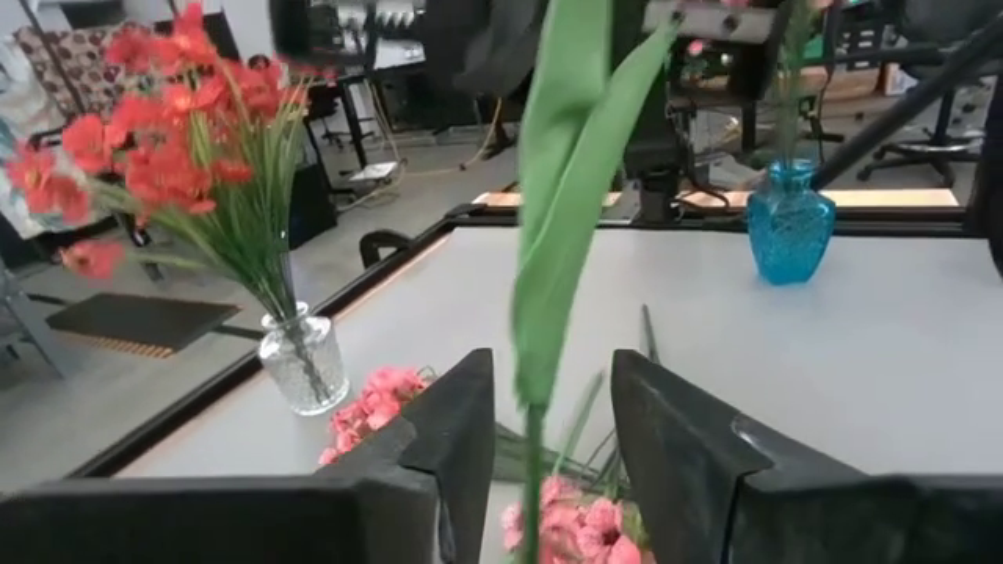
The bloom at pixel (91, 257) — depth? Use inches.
That's 12 inches.

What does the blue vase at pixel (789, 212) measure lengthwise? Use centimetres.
Around 12 centimetres, longest side.

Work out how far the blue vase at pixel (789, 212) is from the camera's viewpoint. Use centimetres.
52 centimetres from the camera.

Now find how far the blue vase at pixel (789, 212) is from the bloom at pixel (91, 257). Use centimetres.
Roughly 59 centimetres in a straight line.

